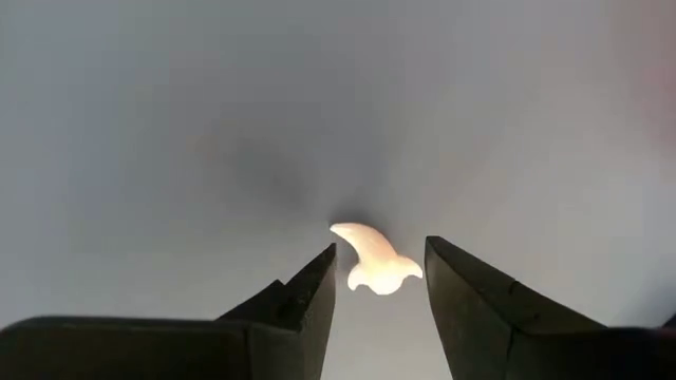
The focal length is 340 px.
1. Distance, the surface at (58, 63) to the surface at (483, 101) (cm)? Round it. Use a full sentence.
The straight-line distance between the surface at (58, 63) and the surface at (483, 101) is 13 centimetres.
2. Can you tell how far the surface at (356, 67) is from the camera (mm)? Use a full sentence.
The estimated depth of the surface at (356, 67) from the camera is 105 millimetres.
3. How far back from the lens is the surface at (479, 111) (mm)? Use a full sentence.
The surface at (479, 111) sits 123 millimetres from the camera.
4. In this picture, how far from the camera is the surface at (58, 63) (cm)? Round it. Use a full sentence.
Along the camera's viewing axis, the surface at (58, 63) is 9 centimetres out.
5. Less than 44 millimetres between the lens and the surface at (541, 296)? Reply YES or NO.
NO
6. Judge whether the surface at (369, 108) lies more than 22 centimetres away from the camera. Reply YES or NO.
NO
